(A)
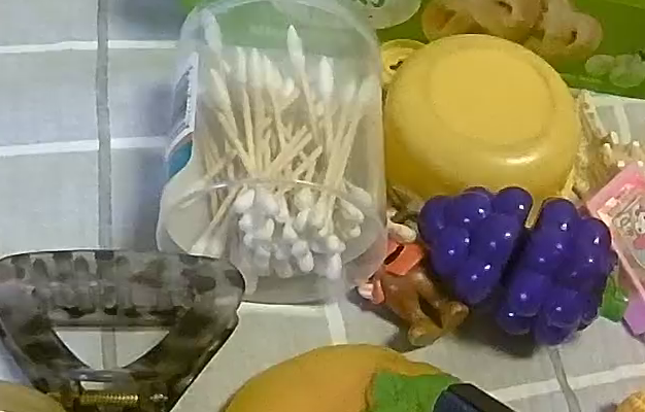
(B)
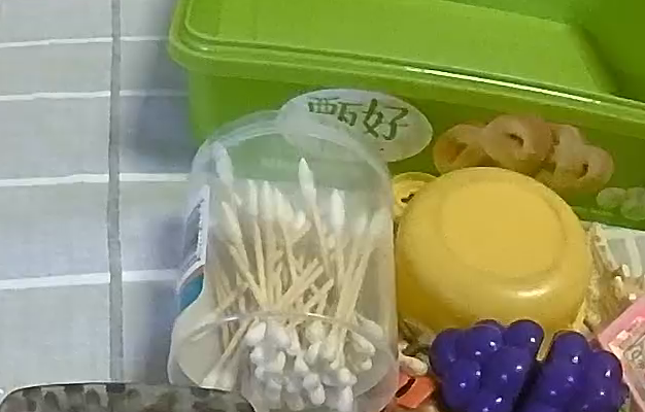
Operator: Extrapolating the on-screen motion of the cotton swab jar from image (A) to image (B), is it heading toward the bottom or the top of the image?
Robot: the bottom
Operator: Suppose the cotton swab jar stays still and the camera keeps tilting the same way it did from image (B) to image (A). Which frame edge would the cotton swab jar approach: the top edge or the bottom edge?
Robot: the top edge
